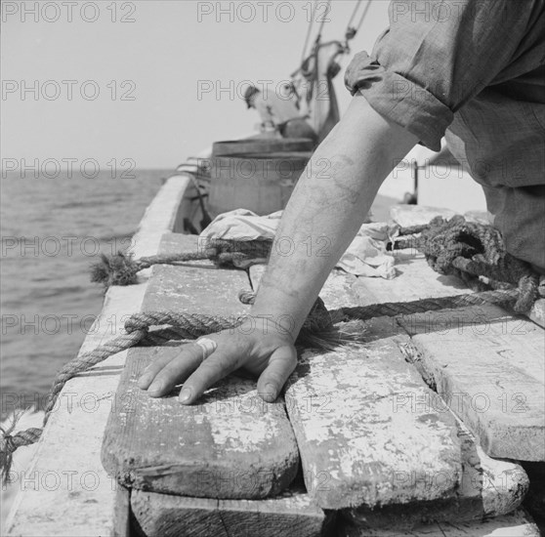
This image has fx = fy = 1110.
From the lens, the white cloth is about 6.0 ft away.
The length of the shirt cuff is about 0.5 ft.
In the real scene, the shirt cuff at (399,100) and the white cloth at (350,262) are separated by 1.6 ft, point to point.
